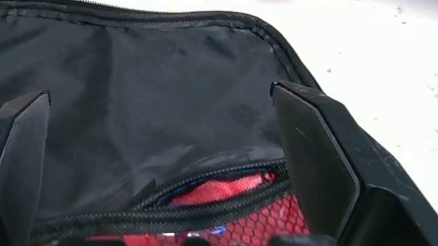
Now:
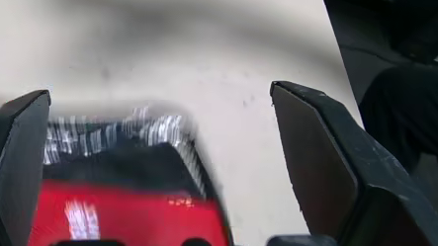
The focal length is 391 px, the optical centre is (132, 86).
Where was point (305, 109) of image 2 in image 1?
on the gripper
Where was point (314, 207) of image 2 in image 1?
on the gripper
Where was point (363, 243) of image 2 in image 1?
on the gripper
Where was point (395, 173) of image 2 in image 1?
on the gripper
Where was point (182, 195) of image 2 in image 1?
hidden
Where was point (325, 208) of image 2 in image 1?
on the gripper
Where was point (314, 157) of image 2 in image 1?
on the gripper
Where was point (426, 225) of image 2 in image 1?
on the gripper
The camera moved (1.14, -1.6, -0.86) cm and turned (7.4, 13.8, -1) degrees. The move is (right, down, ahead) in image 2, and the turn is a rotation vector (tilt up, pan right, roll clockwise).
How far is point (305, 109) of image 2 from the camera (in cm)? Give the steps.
Same point in image 1: it moves with the camera, so can't triangulate
Depth by eye: about 10.4 cm
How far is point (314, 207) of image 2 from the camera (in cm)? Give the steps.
Same point in image 1: it moves with the camera, so can't triangulate
Depth by eye: about 9.5 cm
